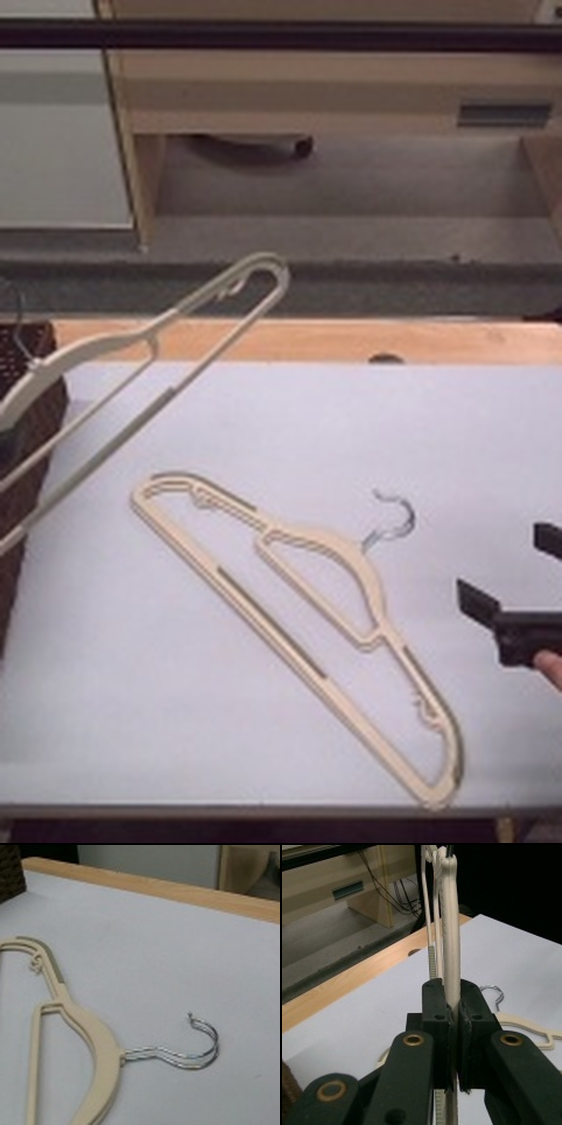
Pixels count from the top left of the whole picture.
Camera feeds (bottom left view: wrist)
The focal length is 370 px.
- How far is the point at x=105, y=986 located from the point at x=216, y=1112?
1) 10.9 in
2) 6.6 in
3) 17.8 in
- 2
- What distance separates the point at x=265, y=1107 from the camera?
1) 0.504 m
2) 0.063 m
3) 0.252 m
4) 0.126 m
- 3
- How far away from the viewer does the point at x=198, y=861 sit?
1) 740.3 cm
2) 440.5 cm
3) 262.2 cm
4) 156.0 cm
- 4
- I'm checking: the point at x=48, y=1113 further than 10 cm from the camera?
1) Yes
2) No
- 1
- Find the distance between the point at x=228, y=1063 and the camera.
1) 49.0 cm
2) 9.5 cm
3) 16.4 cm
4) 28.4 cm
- 4
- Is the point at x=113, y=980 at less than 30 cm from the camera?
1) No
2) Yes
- 1
